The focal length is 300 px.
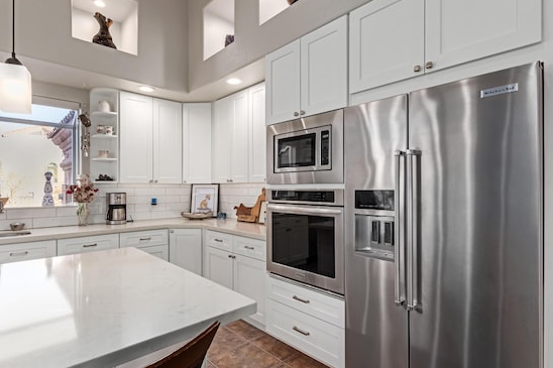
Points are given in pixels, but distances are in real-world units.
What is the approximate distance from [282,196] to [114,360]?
179 centimetres

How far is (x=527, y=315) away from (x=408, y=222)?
1.85 ft

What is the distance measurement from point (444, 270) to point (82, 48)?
347 cm

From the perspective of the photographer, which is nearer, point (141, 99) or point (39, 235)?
point (39, 235)

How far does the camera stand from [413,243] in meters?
1.53

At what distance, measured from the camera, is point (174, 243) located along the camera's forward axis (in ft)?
11.2

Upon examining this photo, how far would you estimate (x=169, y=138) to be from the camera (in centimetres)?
381

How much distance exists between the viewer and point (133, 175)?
11.5ft

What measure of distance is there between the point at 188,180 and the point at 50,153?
1.51 m

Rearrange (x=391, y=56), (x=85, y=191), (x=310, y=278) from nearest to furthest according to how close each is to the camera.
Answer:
1. (x=391, y=56)
2. (x=310, y=278)
3. (x=85, y=191)

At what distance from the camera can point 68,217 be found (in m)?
3.32

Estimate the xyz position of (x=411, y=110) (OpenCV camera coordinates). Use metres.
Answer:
(0.69, -0.38, 1.58)

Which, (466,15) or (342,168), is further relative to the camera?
(342,168)

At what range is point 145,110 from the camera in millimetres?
3645

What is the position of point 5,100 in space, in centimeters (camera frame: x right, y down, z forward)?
(-115, -35, 126)

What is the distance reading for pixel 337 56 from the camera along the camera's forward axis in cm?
203

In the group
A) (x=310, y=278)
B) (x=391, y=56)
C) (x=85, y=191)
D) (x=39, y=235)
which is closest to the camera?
(x=391, y=56)

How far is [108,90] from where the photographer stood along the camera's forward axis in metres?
3.43

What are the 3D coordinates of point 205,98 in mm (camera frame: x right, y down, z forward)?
(-910, -1088, 3858)

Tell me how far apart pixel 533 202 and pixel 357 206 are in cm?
80

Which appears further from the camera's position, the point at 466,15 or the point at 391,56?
the point at 391,56

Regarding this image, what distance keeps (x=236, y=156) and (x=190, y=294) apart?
99.9 inches

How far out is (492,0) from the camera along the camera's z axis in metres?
1.39
